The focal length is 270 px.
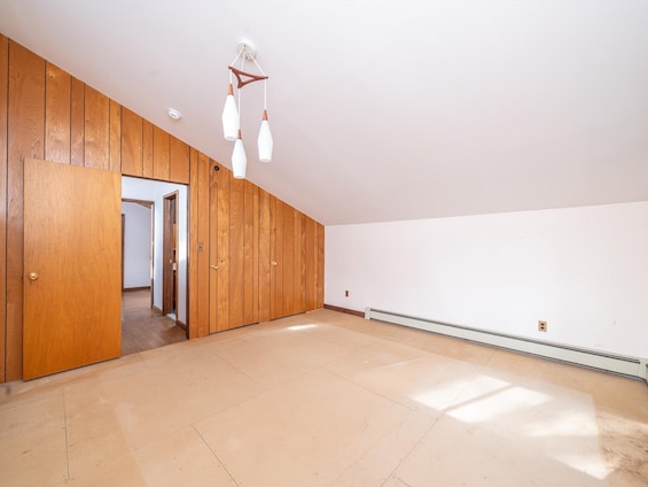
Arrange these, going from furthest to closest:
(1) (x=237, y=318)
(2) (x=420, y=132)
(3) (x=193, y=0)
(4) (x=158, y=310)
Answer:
(4) (x=158, y=310), (1) (x=237, y=318), (2) (x=420, y=132), (3) (x=193, y=0)

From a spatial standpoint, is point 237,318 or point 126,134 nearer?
point 126,134

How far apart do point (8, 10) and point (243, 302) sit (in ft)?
11.2

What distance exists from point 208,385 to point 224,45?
2.62 m

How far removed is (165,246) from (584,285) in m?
5.69

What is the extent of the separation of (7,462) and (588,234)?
461 cm

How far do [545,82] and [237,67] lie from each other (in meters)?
2.10

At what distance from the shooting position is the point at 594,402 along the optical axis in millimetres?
1967

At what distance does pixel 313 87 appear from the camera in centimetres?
214

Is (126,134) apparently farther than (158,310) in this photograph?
No

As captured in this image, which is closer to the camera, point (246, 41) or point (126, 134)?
point (246, 41)

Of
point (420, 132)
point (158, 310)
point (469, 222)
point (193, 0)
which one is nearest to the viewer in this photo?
point (193, 0)

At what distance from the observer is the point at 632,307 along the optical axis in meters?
2.36

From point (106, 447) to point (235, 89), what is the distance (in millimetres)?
2628

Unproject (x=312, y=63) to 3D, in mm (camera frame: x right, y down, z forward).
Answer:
(-73, -1272, 1945)

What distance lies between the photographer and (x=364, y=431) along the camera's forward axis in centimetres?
173

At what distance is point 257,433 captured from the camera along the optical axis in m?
1.73

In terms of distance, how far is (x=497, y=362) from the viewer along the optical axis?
2694mm

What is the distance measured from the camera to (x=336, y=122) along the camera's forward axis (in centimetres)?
241

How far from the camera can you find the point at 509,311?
3030 millimetres

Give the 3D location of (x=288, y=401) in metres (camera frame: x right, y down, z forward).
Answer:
(-0.26, 1.18, 2.07)

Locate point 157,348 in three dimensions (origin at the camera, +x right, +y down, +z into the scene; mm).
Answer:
(-1855, 1179, 3188)

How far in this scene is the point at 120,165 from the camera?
2.99 m
